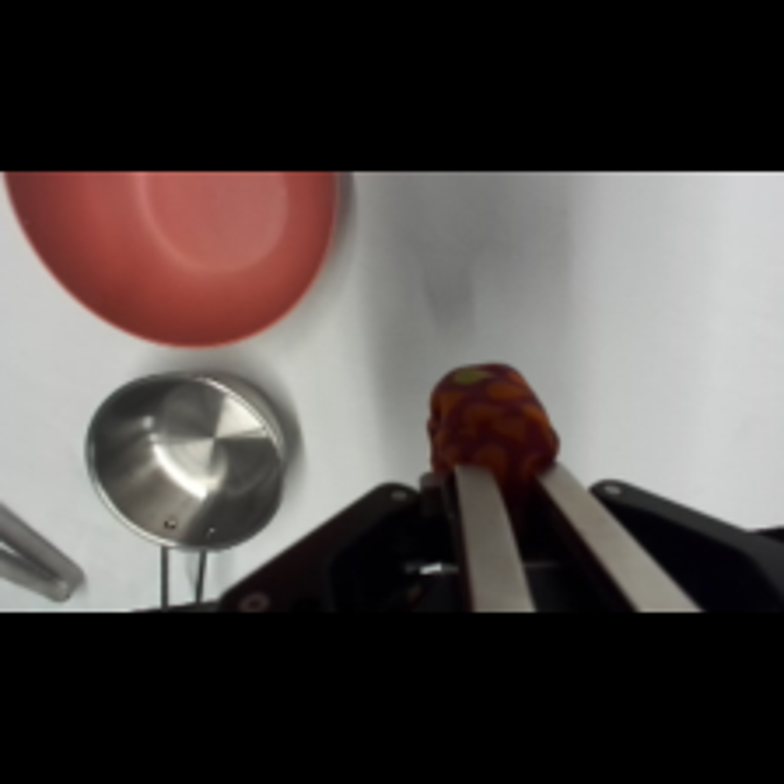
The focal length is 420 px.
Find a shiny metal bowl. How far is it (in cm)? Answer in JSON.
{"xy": [183, 460], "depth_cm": 33.2}
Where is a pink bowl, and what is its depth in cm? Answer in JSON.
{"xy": [194, 260], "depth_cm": 28.4}
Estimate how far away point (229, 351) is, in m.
0.31
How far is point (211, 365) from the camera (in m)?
0.31
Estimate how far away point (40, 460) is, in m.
0.33
